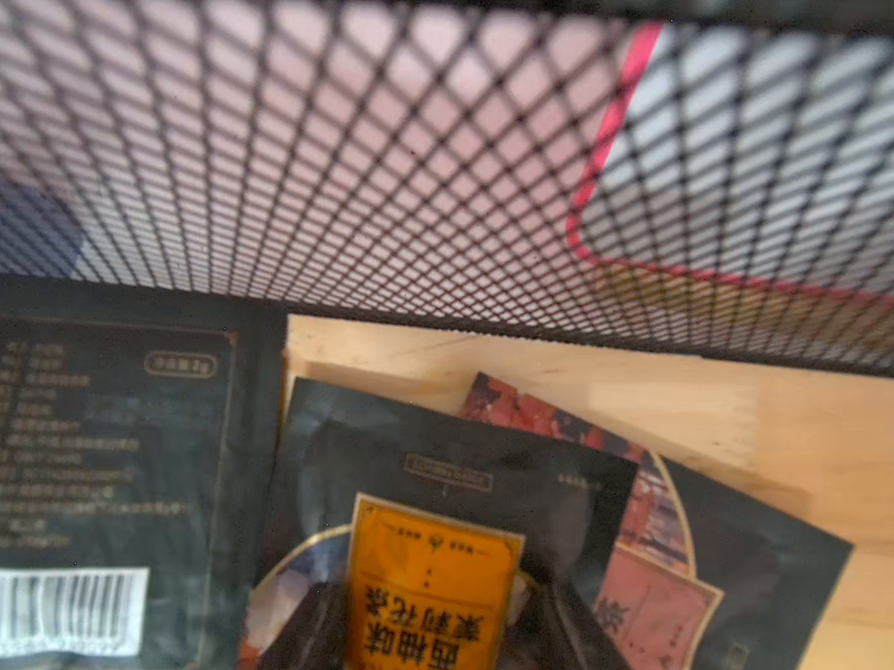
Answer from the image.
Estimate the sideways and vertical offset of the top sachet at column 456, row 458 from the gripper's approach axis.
Left: 1 millimetre; up: 26 millimetres
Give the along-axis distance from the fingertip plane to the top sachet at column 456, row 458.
16 millimetres
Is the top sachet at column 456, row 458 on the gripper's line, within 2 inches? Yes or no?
Yes
